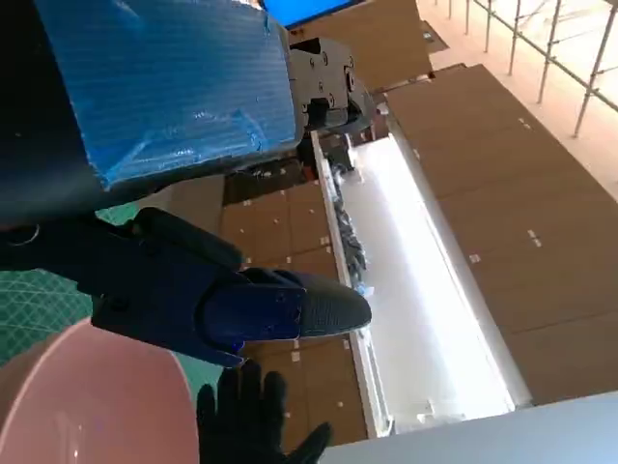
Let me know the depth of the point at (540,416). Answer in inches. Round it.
35in.
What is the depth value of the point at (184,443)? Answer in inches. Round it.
13in.
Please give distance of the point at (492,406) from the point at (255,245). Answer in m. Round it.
1.63m.
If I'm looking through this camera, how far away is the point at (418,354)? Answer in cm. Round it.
211cm.
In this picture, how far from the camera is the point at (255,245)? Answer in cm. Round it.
254cm.
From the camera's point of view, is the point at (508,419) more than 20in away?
Yes.
